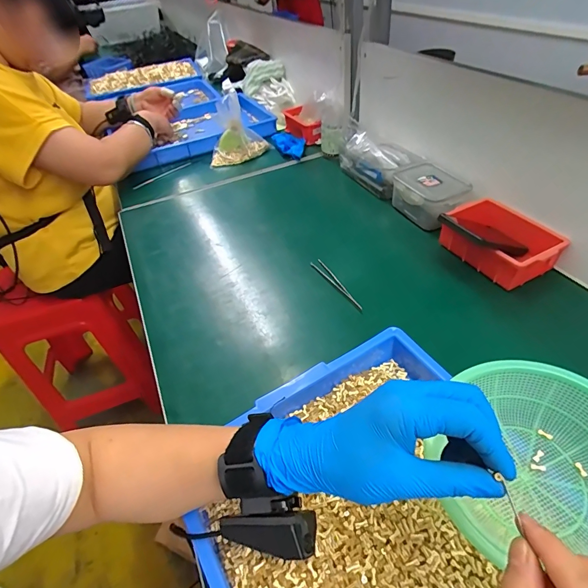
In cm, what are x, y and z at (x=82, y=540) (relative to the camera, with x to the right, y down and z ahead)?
(-62.0, 72.2, 106.6)

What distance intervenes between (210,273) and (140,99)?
2.337 feet

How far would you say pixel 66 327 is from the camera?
1.02 metres

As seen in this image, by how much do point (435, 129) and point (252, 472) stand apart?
0.68m

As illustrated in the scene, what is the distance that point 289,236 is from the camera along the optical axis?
0.66m

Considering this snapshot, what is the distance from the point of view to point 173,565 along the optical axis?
1.02 meters

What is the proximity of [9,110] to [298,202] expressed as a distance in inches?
23.10

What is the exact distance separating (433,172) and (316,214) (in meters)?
0.23

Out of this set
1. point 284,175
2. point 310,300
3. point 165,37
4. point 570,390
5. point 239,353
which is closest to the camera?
point 570,390

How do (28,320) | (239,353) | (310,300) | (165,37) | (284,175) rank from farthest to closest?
(165,37)
(28,320)
(284,175)
(310,300)
(239,353)

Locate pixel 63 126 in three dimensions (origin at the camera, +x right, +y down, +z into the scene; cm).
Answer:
(-45.3, -32.8, 71.5)

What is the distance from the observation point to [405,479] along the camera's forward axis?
0.21m

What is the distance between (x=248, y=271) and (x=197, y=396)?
230 mm

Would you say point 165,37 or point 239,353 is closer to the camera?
point 239,353

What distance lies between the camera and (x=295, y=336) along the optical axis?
0.50m

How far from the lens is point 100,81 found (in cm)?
140.1

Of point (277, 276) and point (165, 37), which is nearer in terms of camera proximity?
point (277, 276)

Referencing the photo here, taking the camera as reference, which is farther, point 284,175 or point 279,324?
point 284,175

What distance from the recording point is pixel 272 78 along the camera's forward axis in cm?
106.7

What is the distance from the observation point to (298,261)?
60.7cm

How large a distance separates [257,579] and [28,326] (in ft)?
3.28

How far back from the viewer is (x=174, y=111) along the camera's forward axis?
39.66 inches

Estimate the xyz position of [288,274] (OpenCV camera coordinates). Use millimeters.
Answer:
(-8, -31, 588)
